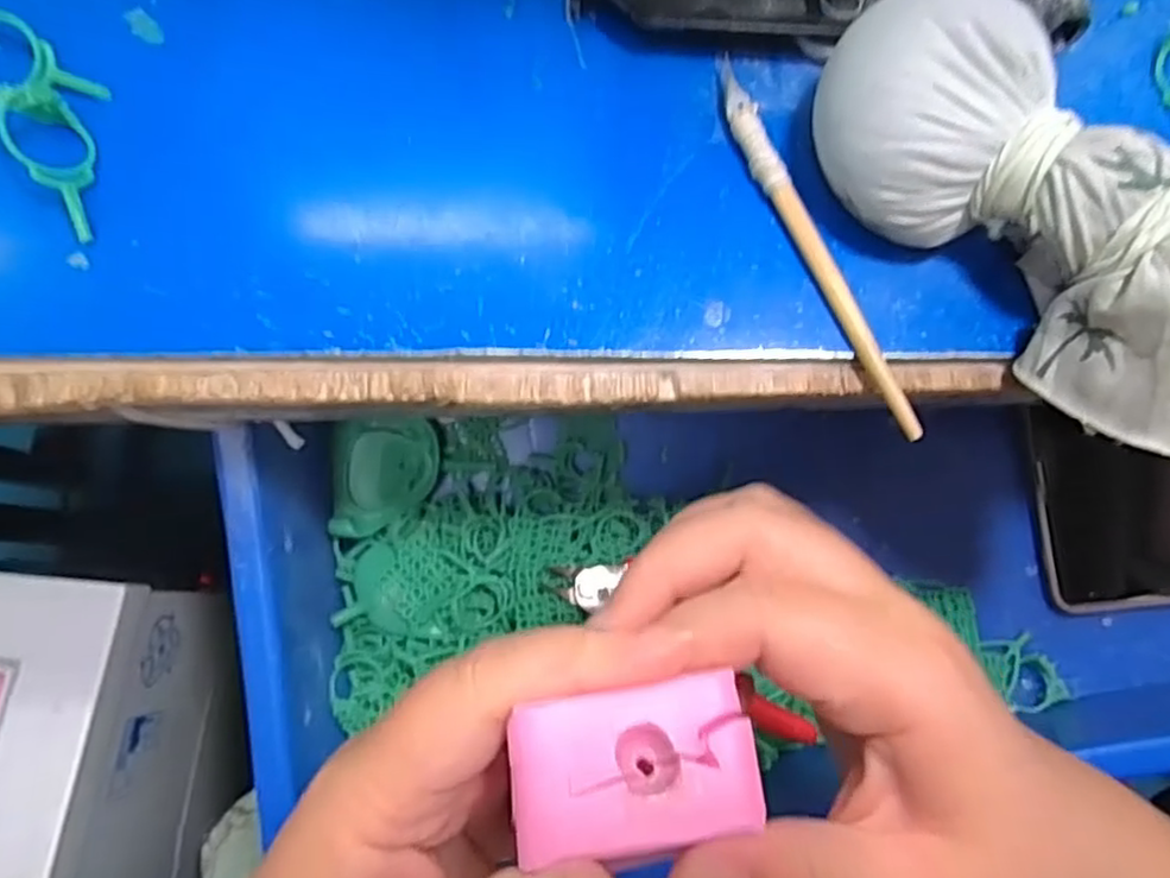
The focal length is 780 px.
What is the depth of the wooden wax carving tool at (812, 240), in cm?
22.1
